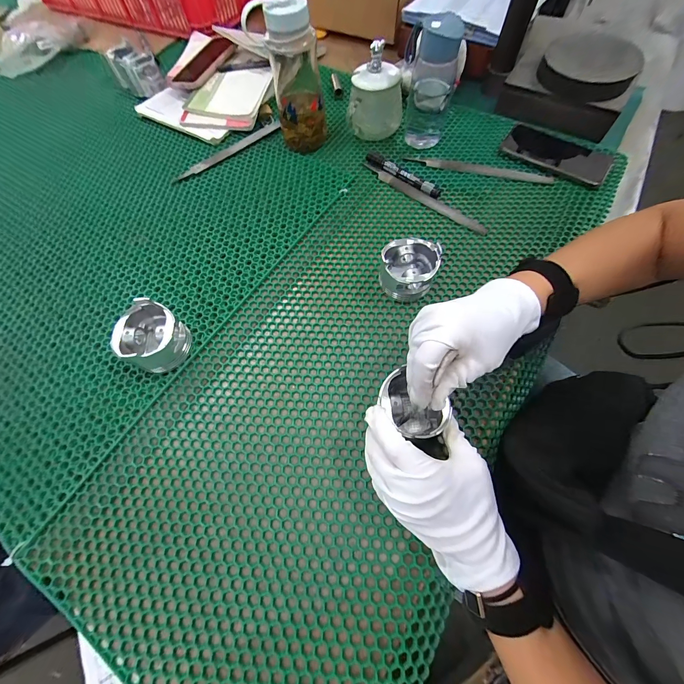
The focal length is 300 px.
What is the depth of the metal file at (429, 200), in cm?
47.5
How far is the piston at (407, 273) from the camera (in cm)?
39.3
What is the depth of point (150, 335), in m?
0.328
